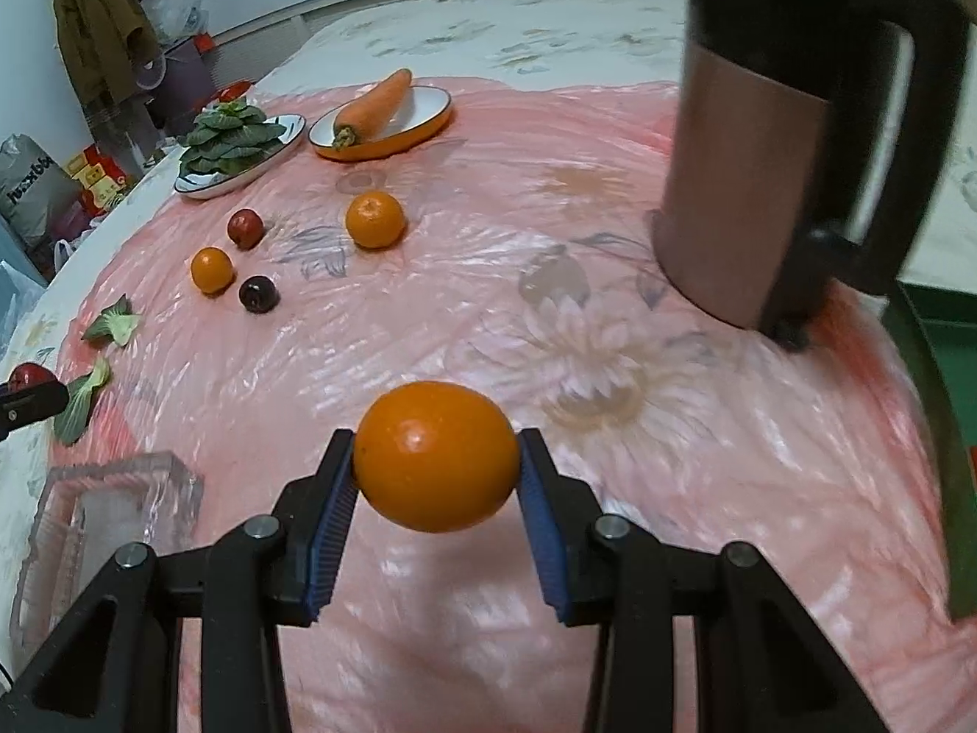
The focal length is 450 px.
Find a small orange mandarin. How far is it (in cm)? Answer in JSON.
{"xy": [434, 447], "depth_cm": 9.8}
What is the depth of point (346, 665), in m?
0.14
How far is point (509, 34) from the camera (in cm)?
70.8
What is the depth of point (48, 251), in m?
1.12
